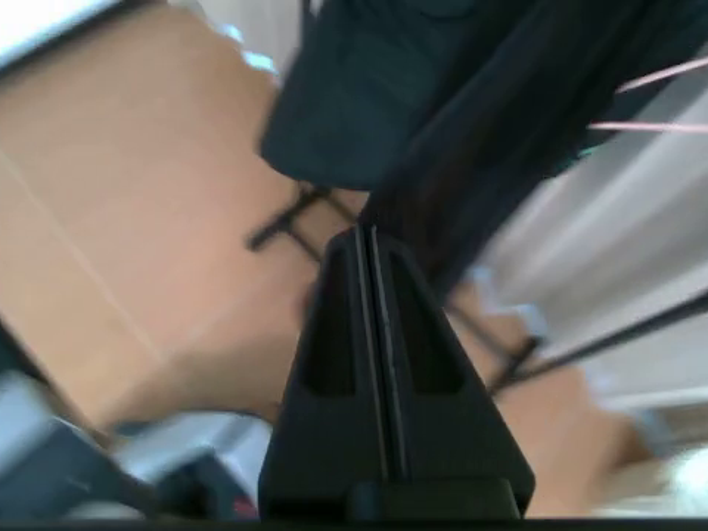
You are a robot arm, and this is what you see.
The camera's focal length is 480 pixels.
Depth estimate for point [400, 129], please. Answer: 65 cm.
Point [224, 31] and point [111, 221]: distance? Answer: 77 cm.
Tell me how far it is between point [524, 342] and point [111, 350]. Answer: 113 cm.
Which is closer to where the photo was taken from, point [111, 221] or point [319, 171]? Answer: Point [319, 171].
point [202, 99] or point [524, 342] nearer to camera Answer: Point [524, 342].
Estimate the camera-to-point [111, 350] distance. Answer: 126 cm.
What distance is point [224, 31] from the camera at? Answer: 164 cm.
